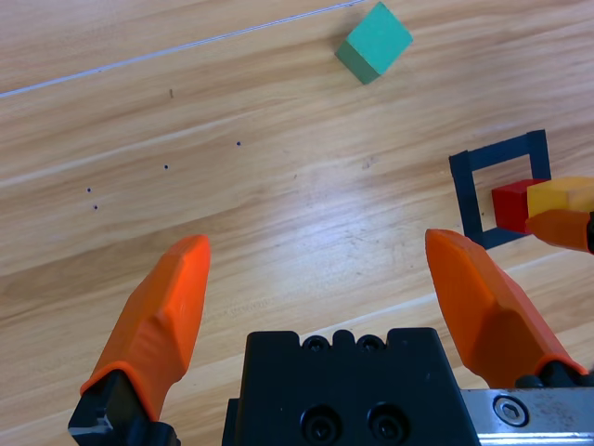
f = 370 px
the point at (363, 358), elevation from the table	271mm
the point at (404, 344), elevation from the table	269mm
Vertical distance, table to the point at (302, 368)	271mm
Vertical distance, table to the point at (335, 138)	0mm
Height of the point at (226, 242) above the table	0mm
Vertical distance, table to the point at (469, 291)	241mm
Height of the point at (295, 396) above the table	277mm
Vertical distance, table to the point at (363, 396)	279mm
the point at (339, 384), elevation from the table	276mm
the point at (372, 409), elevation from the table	281mm
